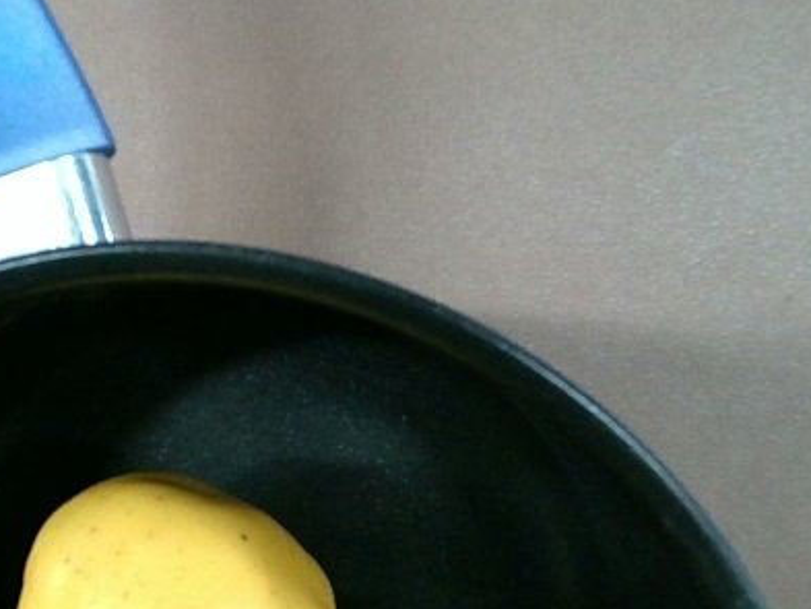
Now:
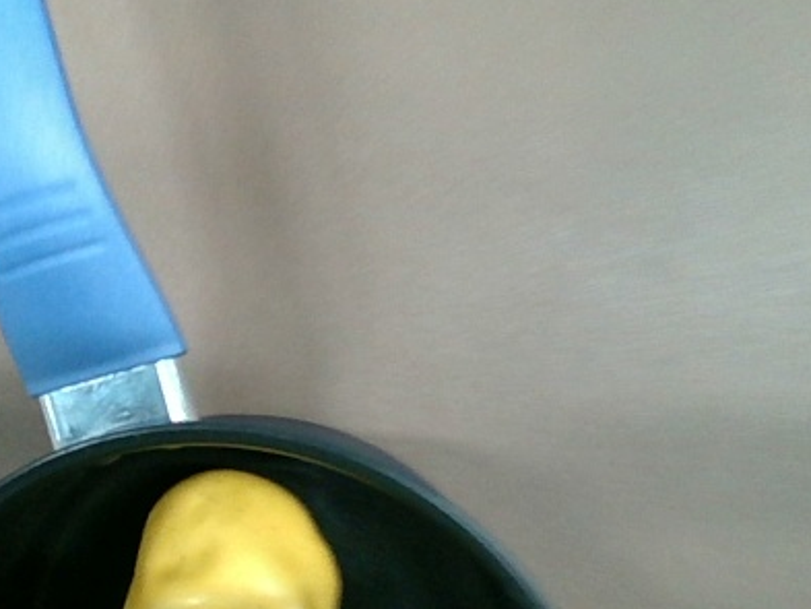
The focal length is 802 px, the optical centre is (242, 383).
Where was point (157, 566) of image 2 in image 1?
moved
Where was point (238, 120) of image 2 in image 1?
out of view
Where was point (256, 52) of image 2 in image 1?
out of view
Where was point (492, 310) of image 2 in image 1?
[581, 127]
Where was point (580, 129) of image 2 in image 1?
out of view
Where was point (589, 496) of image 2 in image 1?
[718, 390]
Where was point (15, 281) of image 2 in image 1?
out of view
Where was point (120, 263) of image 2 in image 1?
out of view
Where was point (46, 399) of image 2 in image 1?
out of view
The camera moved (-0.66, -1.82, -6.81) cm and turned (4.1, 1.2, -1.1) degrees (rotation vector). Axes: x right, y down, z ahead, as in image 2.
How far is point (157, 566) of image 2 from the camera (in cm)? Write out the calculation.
Match in image 1: it moved, so can't triangulate
Estimated depth ≈ 18.9 cm
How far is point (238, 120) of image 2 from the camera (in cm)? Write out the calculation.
Match in image 1: out of view, so can't triangulate
Estimated depth ≈ 24.7 cm
